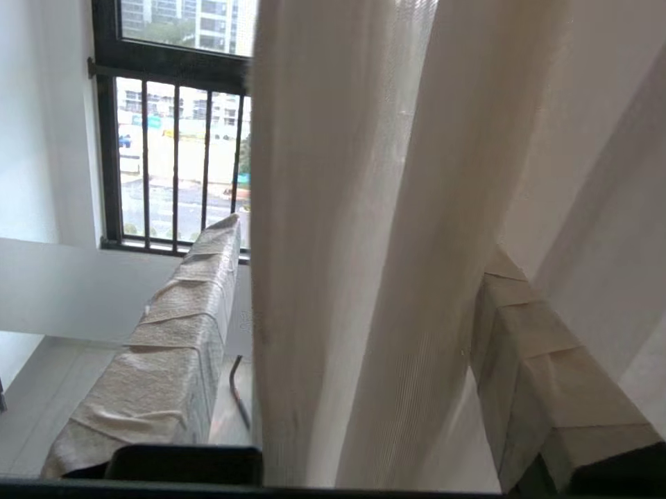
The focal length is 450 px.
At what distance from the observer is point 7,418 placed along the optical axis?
1.436 m

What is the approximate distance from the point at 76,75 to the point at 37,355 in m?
1.064

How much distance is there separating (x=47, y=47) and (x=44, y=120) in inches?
9.65

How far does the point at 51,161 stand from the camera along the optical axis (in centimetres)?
162.2

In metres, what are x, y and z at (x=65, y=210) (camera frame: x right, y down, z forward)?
(-1.079, -0.157, 1.727)

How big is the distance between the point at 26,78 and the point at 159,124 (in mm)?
456

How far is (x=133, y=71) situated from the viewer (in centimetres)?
158.7

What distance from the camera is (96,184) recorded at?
176.5 centimetres

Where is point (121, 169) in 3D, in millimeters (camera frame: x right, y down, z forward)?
(-874, -328, 1781)

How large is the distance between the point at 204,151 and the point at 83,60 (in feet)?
1.681

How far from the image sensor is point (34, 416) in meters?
1.465

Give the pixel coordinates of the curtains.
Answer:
[349,208]

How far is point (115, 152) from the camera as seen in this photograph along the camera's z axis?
1.742 m

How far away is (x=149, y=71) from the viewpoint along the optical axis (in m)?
1.597

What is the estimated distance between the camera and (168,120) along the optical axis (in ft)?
5.553
